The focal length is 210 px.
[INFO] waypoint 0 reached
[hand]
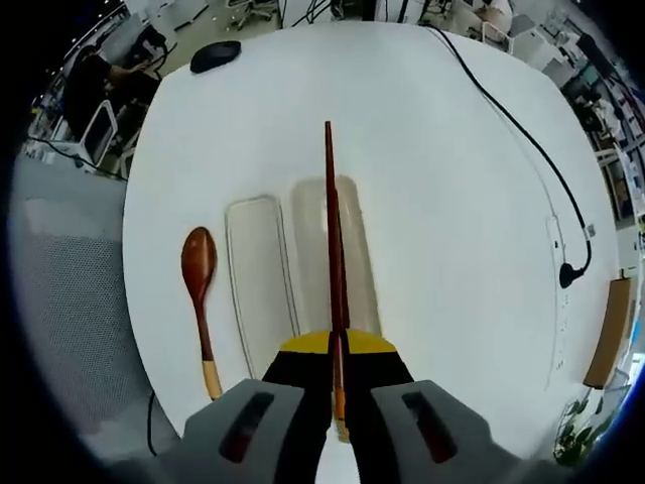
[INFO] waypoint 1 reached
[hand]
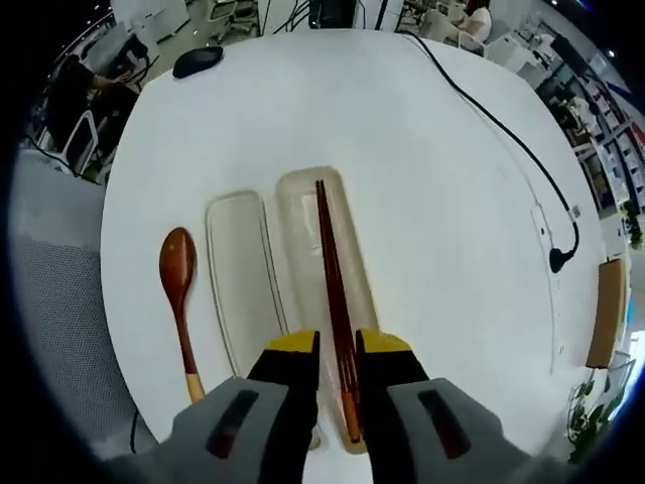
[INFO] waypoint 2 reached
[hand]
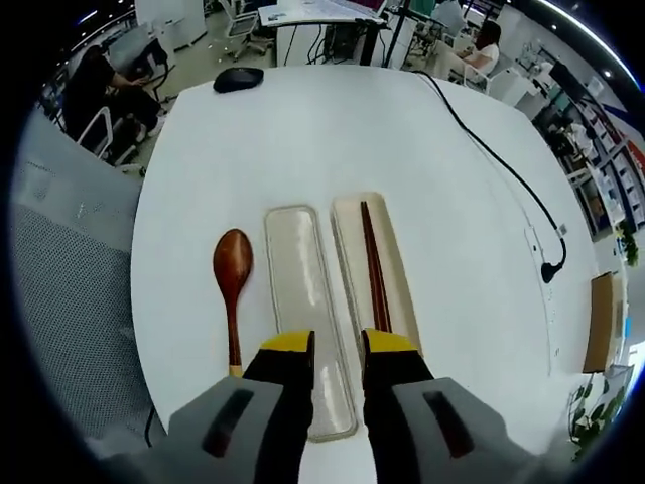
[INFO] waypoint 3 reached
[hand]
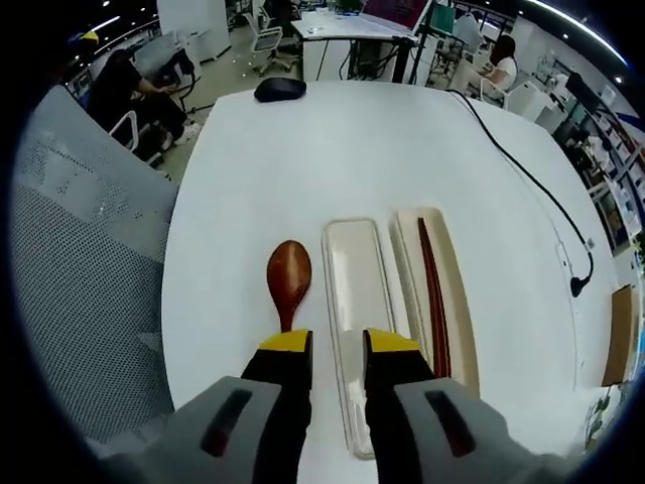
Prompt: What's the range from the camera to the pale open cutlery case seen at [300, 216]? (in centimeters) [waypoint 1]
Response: 16.7

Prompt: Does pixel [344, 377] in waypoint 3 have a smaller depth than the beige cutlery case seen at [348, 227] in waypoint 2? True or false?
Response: true

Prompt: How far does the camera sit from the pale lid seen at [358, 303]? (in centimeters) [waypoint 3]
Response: 17.9

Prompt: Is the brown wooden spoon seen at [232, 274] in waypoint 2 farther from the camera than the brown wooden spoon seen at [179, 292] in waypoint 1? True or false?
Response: true

